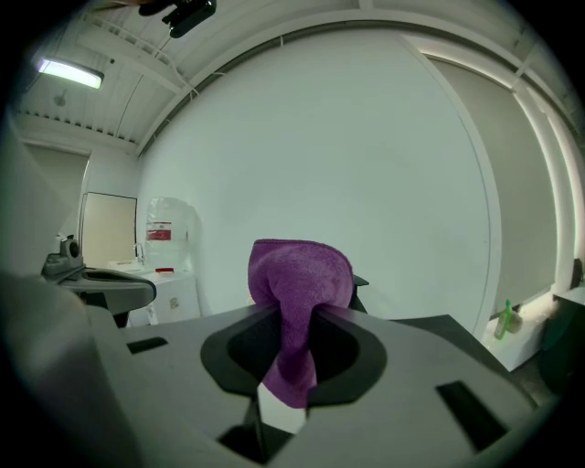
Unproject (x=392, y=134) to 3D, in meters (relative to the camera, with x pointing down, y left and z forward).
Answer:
(-0.380, -0.379, 0.396)

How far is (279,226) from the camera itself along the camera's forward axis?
1.831ft

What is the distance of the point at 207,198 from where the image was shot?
730 millimetres

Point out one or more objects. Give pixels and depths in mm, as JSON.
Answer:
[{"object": "cloth", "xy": [299, 293], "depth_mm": 92}]

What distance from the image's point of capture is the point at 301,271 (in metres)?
0.097

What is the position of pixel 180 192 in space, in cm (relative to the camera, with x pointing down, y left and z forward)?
(-31.8, 88.0, 86.9)

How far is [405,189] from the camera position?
391 millimetres

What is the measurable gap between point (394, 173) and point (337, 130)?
0.282 meters

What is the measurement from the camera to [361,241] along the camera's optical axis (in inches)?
17.61

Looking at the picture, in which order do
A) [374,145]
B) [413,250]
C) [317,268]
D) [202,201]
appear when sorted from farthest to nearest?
[202,201] → [374,145] → [413,250] → [317,268]

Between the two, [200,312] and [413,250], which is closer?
[413,250]

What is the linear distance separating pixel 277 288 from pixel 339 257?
0.054 m

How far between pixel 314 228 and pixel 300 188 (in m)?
0.170

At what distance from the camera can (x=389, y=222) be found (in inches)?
16.29

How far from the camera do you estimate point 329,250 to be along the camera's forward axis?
106 millimetres

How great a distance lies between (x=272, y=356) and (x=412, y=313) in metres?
0.573

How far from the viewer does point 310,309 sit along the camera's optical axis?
87 millimetres

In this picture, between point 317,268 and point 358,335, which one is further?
point 317,268
